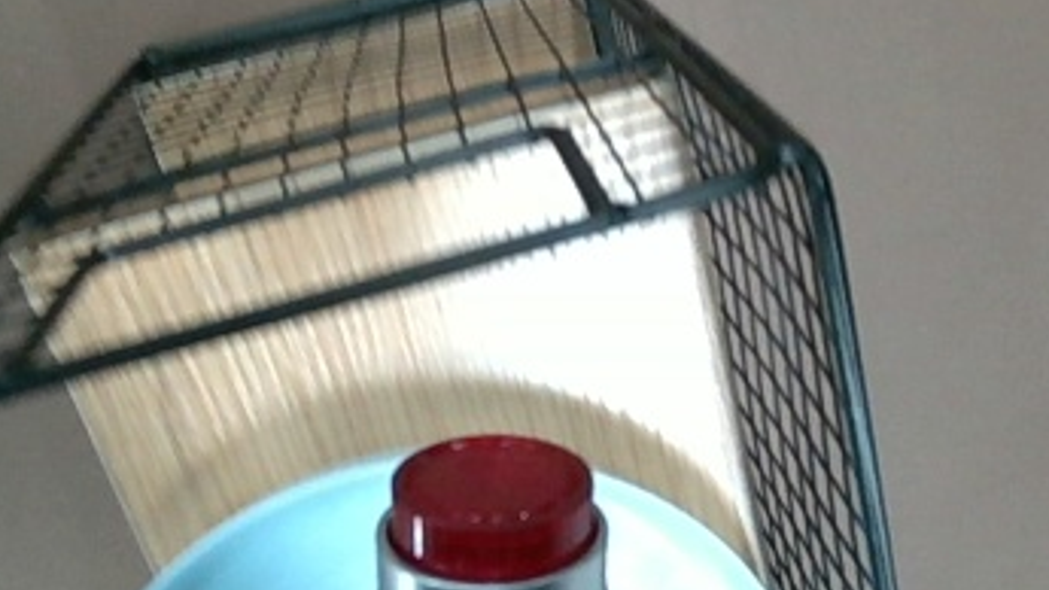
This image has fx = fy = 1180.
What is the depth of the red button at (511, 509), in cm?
13.5
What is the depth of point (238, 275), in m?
0.265
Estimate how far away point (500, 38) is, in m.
0.331
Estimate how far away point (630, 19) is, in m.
0.290
